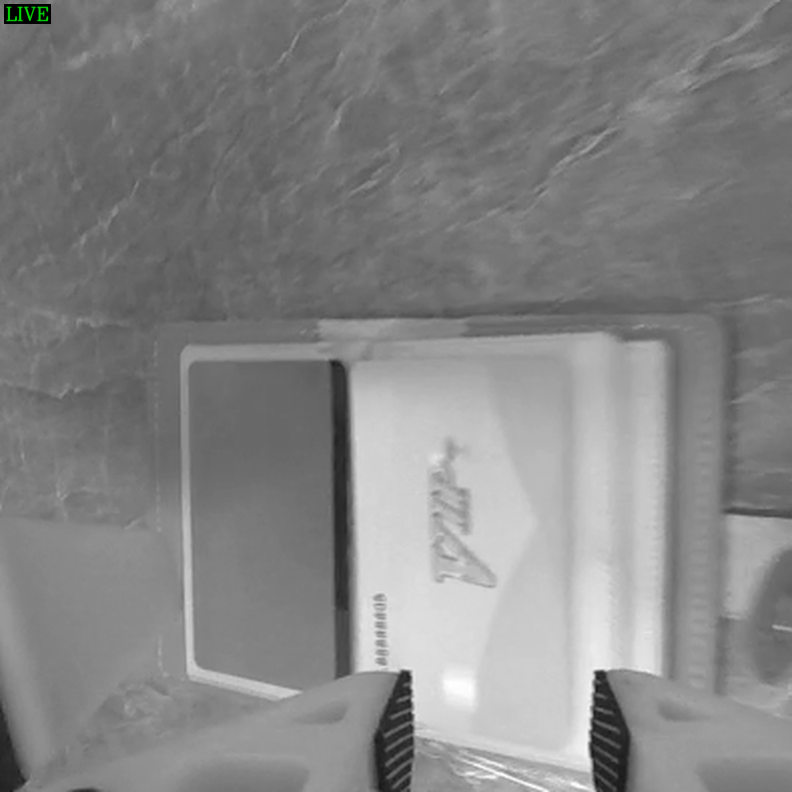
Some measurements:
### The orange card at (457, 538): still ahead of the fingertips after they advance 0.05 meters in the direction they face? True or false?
True

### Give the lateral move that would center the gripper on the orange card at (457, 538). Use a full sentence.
The horizontal offset in the image from the tool tip to the orange card at (457, 538) is 0.010 meters left.

